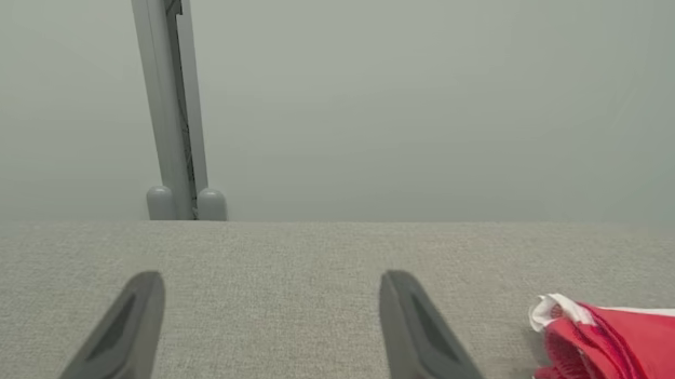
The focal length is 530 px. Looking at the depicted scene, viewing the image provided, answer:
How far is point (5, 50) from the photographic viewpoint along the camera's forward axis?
64.0cm

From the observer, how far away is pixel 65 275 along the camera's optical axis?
338 millimetres

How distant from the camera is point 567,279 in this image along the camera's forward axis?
0.369m

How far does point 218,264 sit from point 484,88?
0.446 meters

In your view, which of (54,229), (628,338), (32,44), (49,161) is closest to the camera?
(628,338)

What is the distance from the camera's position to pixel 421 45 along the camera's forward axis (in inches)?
25.94

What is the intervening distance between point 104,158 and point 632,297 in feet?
2.081

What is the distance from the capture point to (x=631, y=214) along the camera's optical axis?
76.9 centimetres

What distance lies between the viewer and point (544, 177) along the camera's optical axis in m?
0.743

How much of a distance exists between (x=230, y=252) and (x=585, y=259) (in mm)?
250

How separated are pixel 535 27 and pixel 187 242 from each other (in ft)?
1.566

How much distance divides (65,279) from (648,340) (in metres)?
0.327

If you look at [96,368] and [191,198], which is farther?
[191,198]

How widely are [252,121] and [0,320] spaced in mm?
448

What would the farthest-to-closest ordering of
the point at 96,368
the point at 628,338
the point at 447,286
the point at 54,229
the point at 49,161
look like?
the point at 49,161 > the point at 54,229 > the point at 447,286 > the point at 628,338 > the point at 96,368

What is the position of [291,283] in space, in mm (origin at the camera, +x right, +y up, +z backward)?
(-31, -61, -341)

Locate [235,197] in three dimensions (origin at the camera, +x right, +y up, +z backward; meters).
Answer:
(-0.145, -0.011, -0.748)

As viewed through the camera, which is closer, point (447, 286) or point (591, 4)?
point (447, 286)

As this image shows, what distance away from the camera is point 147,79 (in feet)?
2.206

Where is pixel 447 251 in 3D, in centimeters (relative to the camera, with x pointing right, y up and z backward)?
(7.8, -4.5, -39.8)

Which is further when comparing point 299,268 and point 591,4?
point 591,4

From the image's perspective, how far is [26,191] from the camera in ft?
2.404

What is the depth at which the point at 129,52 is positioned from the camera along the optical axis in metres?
0.655
